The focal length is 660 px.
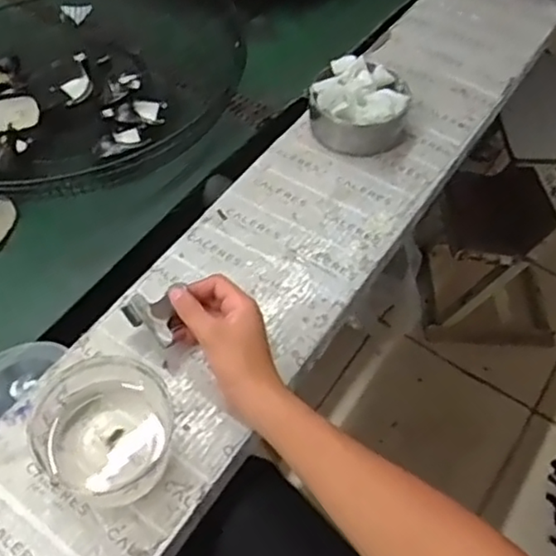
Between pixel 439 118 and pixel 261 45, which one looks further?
pixel 261 45

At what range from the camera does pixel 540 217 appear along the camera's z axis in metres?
1.404

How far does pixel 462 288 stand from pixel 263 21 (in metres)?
0.943

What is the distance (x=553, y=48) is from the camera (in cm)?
152.1

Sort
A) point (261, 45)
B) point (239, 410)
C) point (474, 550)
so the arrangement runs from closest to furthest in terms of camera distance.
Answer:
point (474, 550)
point (239, 410)
point (261, 45)

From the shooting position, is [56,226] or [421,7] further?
[421,7]

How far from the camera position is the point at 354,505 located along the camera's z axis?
1.640ft

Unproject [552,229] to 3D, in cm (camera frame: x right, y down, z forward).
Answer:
(56.9, -10.1, 140.2)

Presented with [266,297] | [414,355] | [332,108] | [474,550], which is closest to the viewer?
[474,550]

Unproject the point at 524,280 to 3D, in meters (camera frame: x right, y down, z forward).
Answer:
(0.622, 0.005, 1.710)

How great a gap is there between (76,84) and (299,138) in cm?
29.9

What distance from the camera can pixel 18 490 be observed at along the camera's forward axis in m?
0.573

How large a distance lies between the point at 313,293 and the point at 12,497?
1.128 ft

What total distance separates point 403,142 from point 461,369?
98.6 centimetres

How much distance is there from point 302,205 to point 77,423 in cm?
34.3

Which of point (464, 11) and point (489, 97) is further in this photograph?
point (464, 11)

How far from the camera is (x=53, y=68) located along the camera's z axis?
2.809 ft

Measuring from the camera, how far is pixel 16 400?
2.041ft

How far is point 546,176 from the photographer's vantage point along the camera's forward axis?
1259 mm

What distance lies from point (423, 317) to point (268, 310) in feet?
3.501

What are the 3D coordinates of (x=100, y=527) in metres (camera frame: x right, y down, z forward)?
(-0.149, 0.209, 0.559)

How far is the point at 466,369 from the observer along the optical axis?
5.422ft

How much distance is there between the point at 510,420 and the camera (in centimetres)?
163.4
